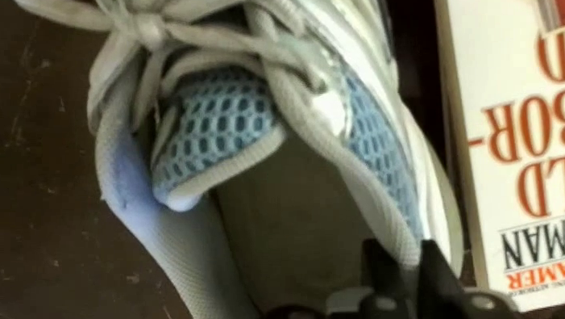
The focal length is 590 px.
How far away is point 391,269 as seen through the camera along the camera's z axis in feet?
0.480

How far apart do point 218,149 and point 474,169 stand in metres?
0.117

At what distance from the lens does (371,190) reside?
14.3cm

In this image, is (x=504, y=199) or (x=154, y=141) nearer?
(x=154, y=141)

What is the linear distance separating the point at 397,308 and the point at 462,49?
0.115 m

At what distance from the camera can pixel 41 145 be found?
27.9 centimetres

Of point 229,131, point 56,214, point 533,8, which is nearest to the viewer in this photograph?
point 229,131

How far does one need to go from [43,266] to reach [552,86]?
9.65 inches

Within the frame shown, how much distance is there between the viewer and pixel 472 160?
8.48 inches

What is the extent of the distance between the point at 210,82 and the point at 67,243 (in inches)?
7.32

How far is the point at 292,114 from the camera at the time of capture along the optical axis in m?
0.134

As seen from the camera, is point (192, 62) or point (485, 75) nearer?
point (192, 62)

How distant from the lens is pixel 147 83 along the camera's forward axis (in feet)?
0.483

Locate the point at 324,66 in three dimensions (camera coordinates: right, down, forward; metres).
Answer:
(0.010, -0.021, 0.138)

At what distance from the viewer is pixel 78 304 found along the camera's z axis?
30.1cm

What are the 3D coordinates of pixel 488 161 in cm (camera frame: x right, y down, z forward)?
(7.6, 0.1, 21.6)

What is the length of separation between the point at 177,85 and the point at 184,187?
0.025 meters

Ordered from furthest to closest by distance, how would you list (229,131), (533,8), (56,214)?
(56,214) → (533,8) → (229,131)

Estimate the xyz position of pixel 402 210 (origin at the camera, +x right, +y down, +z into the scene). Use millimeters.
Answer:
(30, 13, 148)

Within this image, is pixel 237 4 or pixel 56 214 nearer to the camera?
pixel 237 4

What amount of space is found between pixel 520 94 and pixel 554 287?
80mm

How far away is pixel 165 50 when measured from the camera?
14.3 centimetres

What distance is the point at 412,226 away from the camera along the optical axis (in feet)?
0.498
